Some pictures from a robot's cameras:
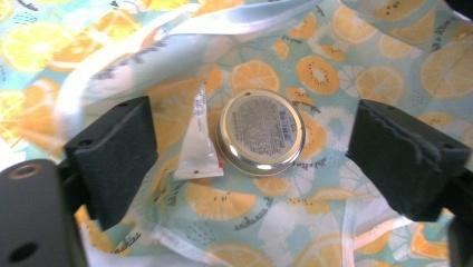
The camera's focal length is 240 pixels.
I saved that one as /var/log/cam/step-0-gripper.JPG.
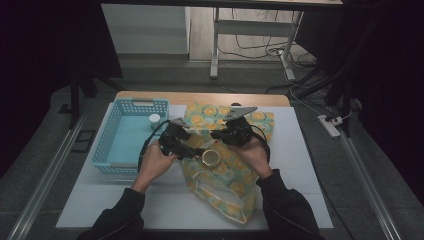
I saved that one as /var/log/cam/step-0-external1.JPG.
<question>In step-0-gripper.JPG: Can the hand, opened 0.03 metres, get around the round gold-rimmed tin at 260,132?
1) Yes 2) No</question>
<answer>2)</answer>
